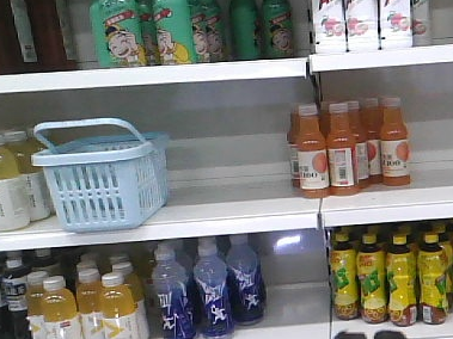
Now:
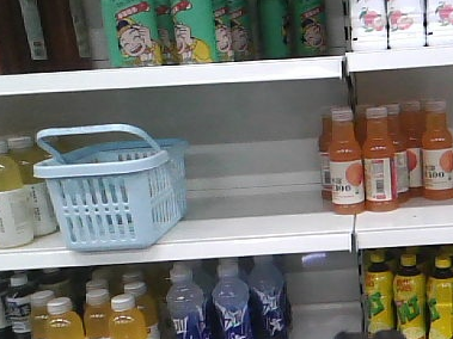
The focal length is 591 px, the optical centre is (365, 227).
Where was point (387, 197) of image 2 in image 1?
[350, 183]
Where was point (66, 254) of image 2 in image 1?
[60, 236]
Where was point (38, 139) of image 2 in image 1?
[35, 131]
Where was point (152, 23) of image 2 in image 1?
[137, 28]
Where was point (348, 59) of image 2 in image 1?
[311, 60]
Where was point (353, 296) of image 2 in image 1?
[322, 277]
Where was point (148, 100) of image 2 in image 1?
[130, 99]
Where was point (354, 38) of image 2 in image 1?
[317, 42]
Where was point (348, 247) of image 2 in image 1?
[315, 225]
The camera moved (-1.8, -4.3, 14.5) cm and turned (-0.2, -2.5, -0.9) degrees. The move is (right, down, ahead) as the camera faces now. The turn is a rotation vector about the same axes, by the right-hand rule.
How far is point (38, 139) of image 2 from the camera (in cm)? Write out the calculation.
Same point in image 1: (35, 131)
Lens distortion: too large to triangulate
Estimated depth: about 96.7 cm
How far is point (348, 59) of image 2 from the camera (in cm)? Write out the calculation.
Same point in image 1: (311, 60)
Lens distortion: small
Corrected for the turn = (311, 60) rotated by (0.2, 2.5, 0.9) degrees = (340, 58)
Disparity in x = 340 - 348 = -8 px, too small to triangulate
Estimated depth: about 93.5 cm
